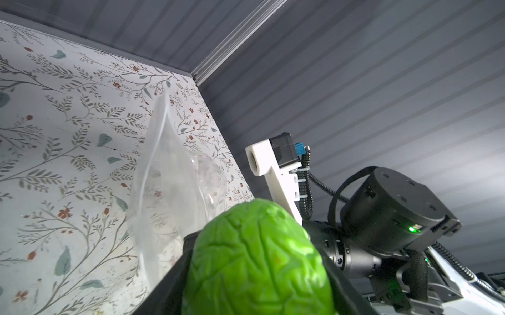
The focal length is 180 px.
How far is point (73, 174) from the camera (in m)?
0.269
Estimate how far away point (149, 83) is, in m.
0.482
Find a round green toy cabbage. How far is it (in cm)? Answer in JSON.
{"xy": [257, 259], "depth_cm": 6.4}
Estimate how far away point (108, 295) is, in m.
0.244
